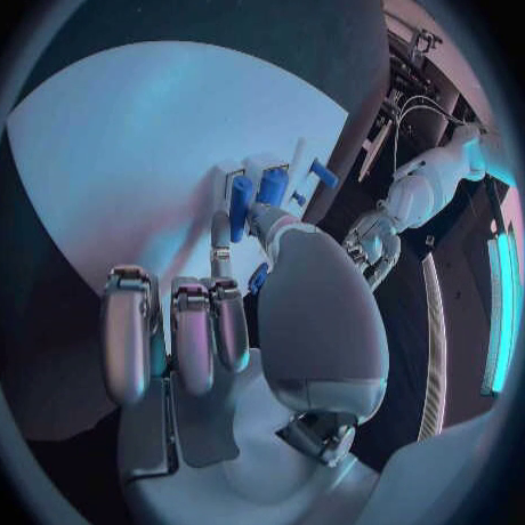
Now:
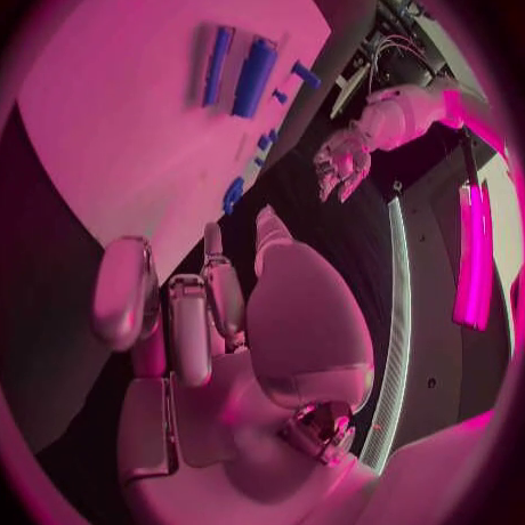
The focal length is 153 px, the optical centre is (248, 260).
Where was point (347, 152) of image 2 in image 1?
[376, 237]
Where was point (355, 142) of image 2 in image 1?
[384, 224]
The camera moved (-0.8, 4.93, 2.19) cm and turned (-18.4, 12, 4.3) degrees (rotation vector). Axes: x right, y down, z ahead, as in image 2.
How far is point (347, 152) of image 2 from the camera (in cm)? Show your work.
In image 1: (376, 237)
Lens distortion: too large to triangulate
Estimated depth ≈ 27.8 cm
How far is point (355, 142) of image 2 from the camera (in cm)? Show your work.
In image 1: (384, 224)
Lens distortion: too large to triangulate
Estimated depth ≈ 26.4 cm
